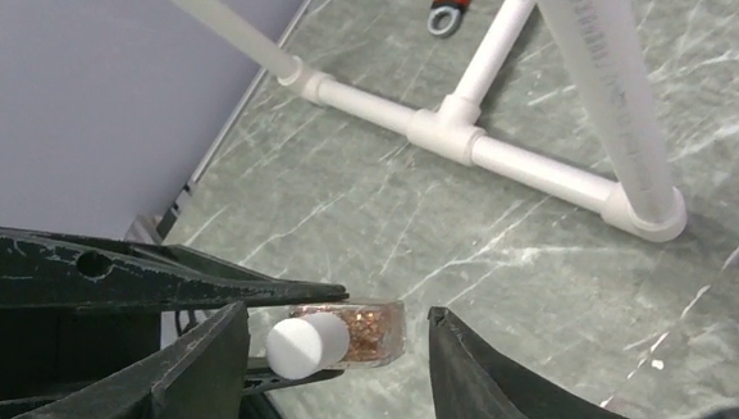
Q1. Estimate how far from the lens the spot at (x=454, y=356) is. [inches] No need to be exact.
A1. It's about 4 inches away.

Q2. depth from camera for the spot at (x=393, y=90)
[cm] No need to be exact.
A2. Its depth is about 57 centimetres.

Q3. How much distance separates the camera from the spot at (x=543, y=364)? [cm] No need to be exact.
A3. 42 centimetres.

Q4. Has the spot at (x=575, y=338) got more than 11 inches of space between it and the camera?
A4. yes

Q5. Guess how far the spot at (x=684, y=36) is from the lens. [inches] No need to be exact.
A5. Estimated at 17 inches.

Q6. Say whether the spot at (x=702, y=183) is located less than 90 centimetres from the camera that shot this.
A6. yes

